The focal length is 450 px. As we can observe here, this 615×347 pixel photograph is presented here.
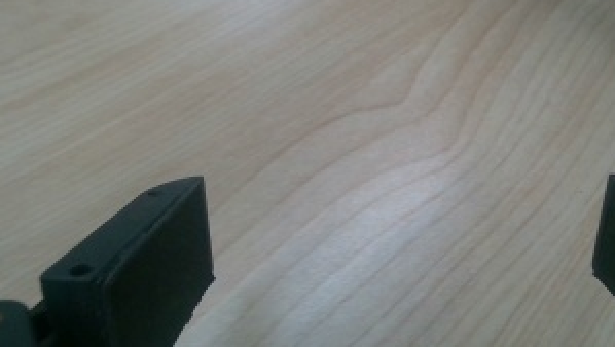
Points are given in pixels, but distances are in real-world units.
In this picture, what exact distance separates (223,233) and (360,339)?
0.169 ft

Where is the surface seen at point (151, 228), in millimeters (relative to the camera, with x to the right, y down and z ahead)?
(-25, 9, 75)

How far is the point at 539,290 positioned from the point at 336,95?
93 mm

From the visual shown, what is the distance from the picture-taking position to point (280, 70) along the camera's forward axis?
0.554ft

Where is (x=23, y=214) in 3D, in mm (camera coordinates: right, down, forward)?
(-86, 13, 145)

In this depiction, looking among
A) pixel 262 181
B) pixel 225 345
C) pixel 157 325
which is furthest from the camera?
pixel 262 181

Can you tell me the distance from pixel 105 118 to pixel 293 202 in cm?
7.3

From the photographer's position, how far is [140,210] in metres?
0.08

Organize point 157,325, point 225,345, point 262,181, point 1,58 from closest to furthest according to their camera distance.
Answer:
point 157,325 < point 225,345 < point 262,181 < point 1,58

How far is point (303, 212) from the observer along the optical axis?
0.14 metres

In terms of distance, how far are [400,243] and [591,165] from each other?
0.07 metres

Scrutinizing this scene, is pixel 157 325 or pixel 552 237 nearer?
pixel 157 325

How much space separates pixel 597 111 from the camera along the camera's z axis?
0.15 meters

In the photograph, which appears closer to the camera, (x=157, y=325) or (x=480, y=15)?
(x=157, y=325)

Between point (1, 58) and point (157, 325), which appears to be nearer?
point (157, 325)

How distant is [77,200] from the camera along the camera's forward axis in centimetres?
14.7

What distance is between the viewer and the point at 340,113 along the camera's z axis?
158 millimetres

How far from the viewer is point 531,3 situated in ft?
0.60

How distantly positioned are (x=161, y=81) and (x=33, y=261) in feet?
0.24

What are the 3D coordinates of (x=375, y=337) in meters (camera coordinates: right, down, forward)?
(0.019, 0.045, 0.122)

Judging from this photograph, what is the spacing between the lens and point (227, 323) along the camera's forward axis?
126 millimetres

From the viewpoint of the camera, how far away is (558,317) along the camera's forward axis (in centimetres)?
12.1

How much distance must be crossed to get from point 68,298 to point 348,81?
12.3 cm
